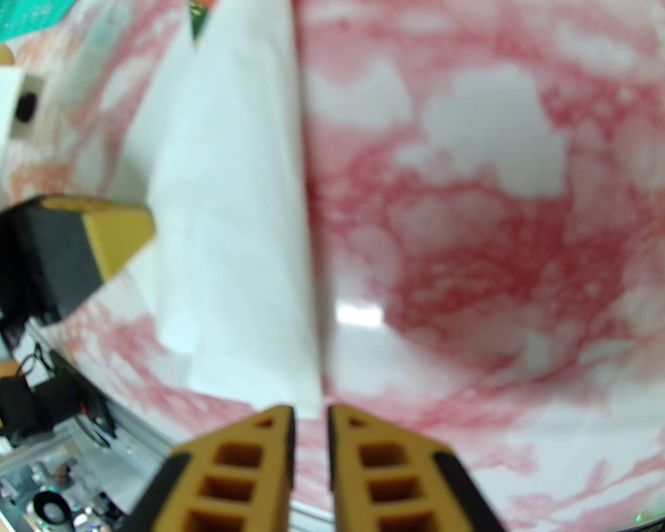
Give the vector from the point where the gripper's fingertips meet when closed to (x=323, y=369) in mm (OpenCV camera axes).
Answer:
(2, -1, 46)

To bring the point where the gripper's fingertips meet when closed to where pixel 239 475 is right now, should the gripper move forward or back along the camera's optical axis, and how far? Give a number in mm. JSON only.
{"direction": "back", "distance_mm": 34}

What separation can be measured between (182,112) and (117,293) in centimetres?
14.9

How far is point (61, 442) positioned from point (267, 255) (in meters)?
0.85

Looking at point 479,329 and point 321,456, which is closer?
point 479,329

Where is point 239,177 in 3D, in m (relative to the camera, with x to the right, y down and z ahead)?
(-0.027, -0.027, 0.126)

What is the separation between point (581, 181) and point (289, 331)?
4.63 inches

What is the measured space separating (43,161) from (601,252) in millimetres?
426

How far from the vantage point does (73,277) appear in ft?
0.44

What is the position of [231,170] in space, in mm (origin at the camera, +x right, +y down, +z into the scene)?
(-30, -30, 127)

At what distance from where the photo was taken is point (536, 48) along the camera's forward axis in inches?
2.86

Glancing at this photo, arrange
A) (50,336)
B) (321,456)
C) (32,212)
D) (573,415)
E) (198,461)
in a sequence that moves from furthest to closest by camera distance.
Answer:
(50,336) → (321,456) → (32,212) → (573,415) → (198,461)

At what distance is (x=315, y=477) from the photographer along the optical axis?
0.516 ft

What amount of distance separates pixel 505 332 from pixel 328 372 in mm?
71

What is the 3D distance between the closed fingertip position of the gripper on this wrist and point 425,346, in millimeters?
46

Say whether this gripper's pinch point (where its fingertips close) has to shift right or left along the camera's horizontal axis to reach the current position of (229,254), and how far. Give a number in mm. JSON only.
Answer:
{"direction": "left", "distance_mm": 36}

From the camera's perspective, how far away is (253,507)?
0.04 m

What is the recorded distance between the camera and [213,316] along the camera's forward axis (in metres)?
0.15

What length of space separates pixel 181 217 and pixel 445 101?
0.12 metres

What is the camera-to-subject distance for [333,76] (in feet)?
0.35

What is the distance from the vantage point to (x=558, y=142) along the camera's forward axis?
0.08 metres

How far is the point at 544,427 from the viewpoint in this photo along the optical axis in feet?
0.31

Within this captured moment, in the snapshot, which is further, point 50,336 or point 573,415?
point 50,336

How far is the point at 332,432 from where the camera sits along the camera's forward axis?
0.08m

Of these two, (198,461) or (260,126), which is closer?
(198,461)

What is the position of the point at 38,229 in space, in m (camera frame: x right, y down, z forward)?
(-0.127, -0.009, 0.121)

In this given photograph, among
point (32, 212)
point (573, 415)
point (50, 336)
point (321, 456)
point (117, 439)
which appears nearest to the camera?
point (573, 415)
